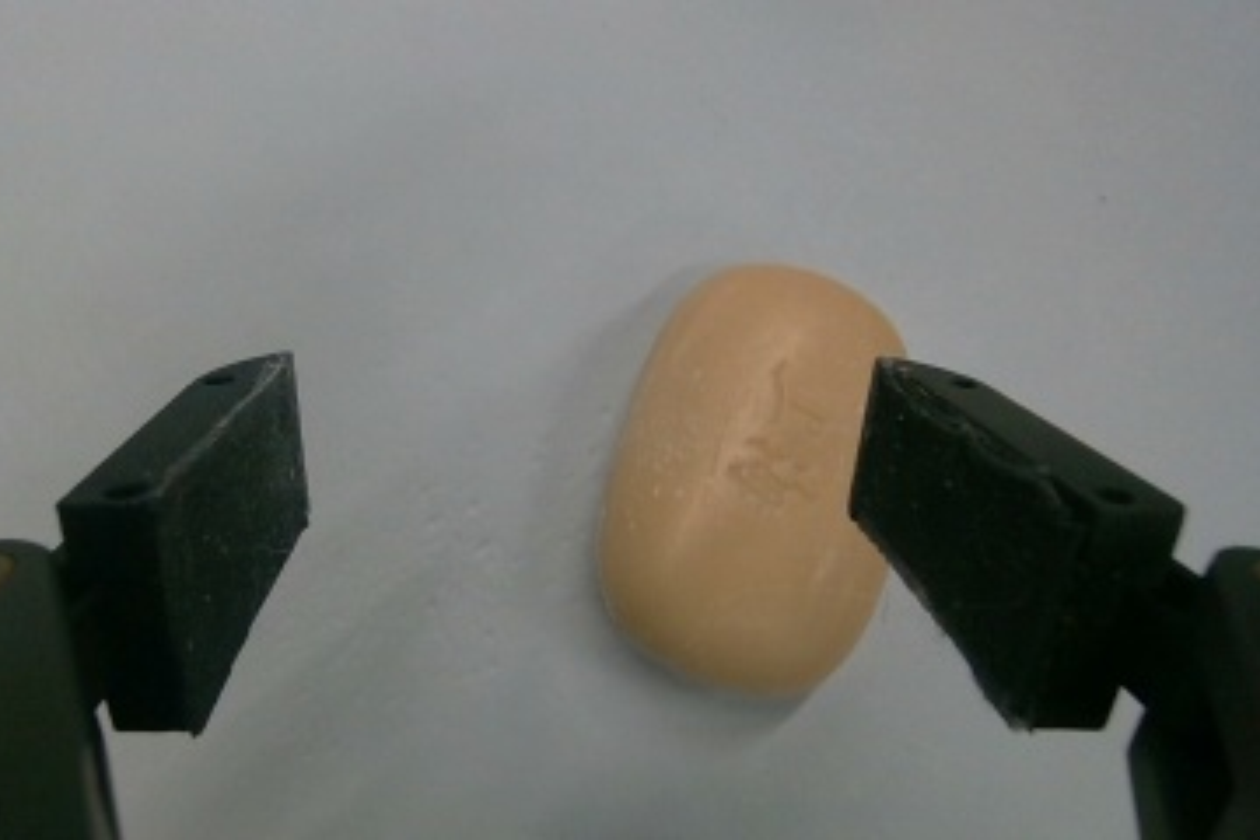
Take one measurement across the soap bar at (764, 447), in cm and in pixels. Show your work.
Physical size ≈ 9.0 cm
Edge pixels: (708, 685), (806, 270)
Apparent size = √((806 − 708)² + (685 − 270)²) = 426 px
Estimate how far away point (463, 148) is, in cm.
20.0
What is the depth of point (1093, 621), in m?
0.070
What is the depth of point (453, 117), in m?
0.203
